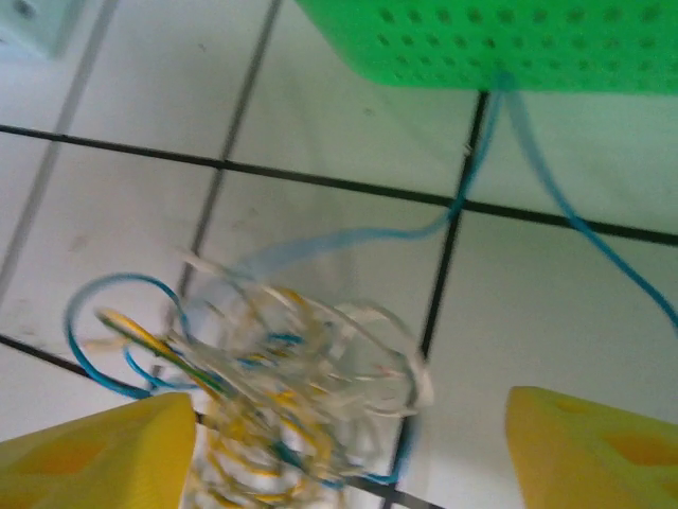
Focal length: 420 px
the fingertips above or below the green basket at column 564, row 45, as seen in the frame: Below
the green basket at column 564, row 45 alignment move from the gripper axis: Right by 2.2 inches; up by 2.9 inches
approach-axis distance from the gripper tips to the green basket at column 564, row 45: 2.1 inches
